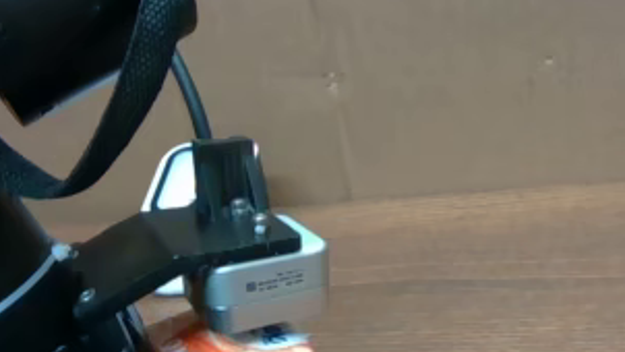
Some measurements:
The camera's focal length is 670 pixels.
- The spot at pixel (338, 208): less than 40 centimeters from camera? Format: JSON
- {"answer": false}
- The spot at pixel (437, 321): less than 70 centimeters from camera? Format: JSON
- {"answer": true}
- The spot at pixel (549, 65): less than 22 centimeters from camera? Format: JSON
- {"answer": false}
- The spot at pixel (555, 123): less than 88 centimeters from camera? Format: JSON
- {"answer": true}
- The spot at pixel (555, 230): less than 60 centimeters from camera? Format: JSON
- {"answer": true}
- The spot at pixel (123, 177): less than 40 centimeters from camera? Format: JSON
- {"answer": false}
